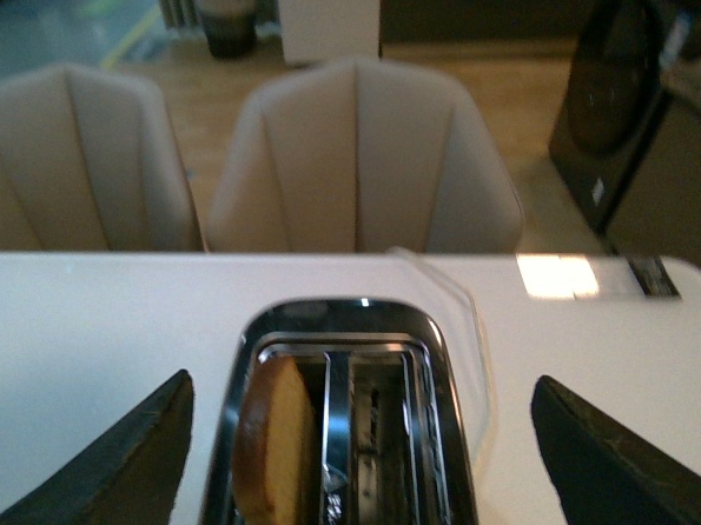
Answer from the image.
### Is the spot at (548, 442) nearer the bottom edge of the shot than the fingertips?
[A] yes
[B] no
[A]

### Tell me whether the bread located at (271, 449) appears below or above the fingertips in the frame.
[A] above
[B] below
[B]

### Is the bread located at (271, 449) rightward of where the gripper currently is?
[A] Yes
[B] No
[B]

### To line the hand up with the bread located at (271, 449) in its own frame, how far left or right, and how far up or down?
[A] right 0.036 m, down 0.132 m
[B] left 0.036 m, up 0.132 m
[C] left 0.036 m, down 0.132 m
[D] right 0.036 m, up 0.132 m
[C]

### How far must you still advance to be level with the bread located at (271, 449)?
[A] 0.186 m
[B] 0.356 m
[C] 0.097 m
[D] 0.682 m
[C]

